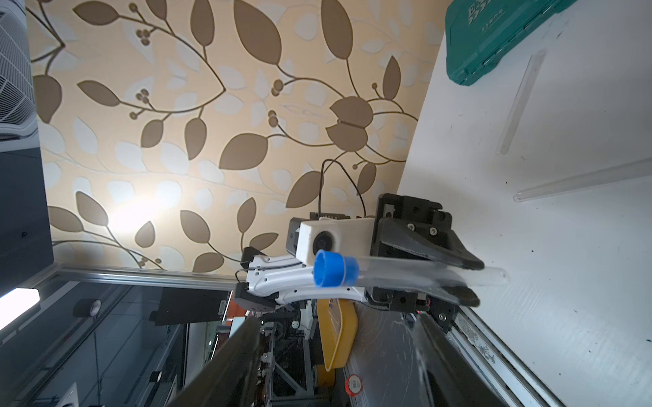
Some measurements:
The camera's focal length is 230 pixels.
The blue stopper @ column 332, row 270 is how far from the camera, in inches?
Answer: 4.4
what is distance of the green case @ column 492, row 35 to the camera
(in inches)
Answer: 15.2
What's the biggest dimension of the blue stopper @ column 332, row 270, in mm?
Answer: 24
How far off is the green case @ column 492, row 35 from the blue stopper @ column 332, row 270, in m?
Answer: 0.483
